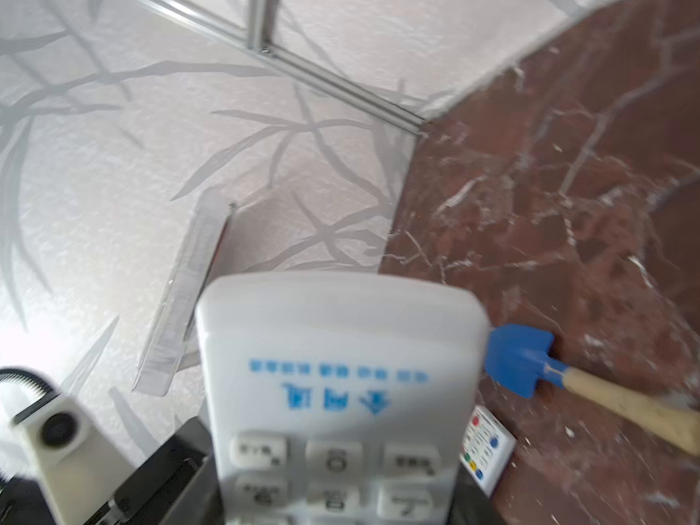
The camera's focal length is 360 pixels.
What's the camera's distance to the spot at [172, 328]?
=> 62.3 centimeters
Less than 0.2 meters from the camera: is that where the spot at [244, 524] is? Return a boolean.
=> true
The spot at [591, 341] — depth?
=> 31.3 centimeters
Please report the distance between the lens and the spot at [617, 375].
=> 28.6 centimeters
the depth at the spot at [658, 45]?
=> 33.5 centimeters
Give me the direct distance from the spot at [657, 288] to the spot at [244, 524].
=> 32.4 centimeters
